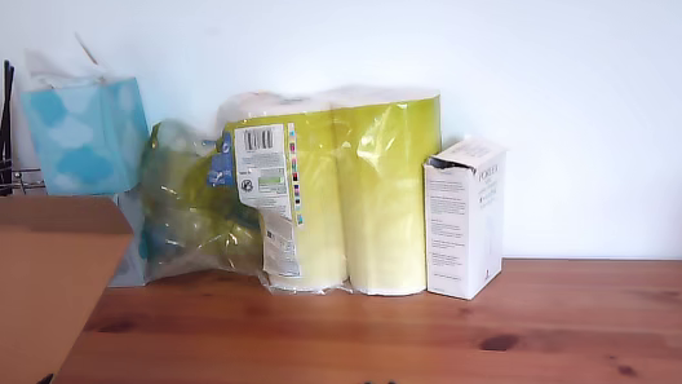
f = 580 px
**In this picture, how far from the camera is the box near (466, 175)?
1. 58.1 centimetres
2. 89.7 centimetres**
1.

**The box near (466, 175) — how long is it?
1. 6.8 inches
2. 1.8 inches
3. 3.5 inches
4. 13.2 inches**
1.

